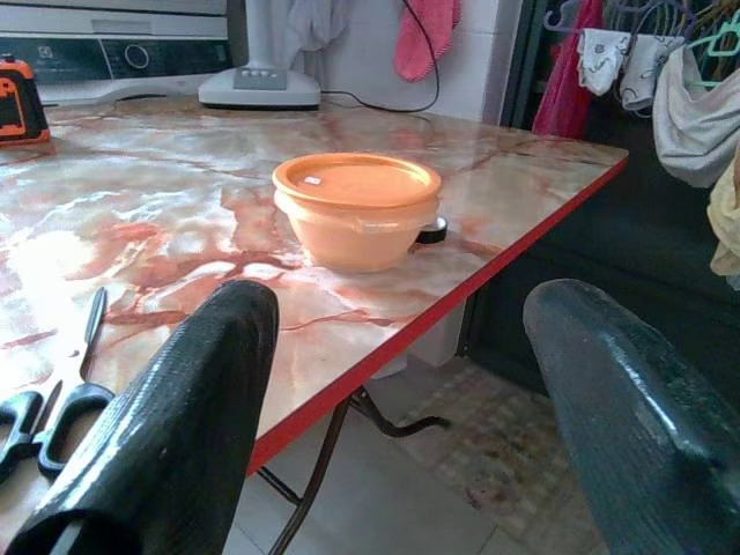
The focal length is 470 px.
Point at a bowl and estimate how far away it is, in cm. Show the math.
Location: (355, 209)
Edge pixels: (282, 212), (436, 212)
Size in the image = 436 - 282 = 154 px
True size ≈ 10.8 cm
Distance = focal length · true size / size in the image = 470 · 10.8 / 154 = 33.0 cm
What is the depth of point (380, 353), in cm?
27.6
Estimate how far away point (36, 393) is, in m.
0.21
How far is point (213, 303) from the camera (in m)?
0.09
